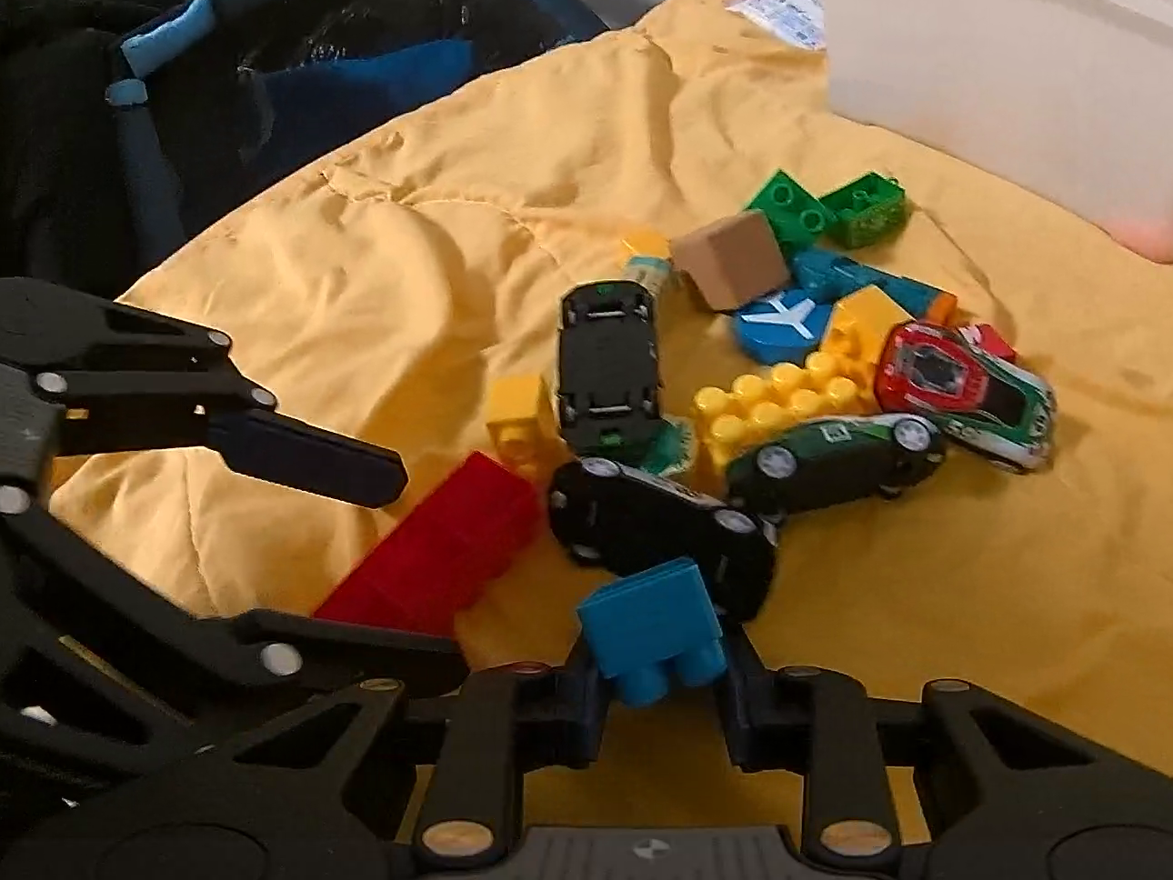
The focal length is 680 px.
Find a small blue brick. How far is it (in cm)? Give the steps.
Position in the image: (655, 630)
Edge pixels: (591, 657), (717, 613)
Size in pixels = √((717 - 591)² + (657 - 613)²) = 133 px
True size ≈ 2.2 cm
Depth = focal length · true size / size in pixels = 680 · 2.2 / 133 = 11.2 cm
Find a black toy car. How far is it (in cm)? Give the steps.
Position in the image: (659, 526)
Edge pixels: (548, 493), (772, 579)
Size in pixels = √((772 - 548)² + (579 - 493)²) = 240 px
True size ≈ 6.4 cm
Depth = focal length · true size / size in pixels = 680 · 6.4 / 240 = 18.1 cm
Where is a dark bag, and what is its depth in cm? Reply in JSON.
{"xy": [215, 81], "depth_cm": 39.8}
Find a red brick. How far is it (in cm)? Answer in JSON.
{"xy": [452, 545], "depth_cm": 17.3}
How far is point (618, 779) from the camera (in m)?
0.147
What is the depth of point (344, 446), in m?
0.171
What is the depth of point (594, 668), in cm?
11.1
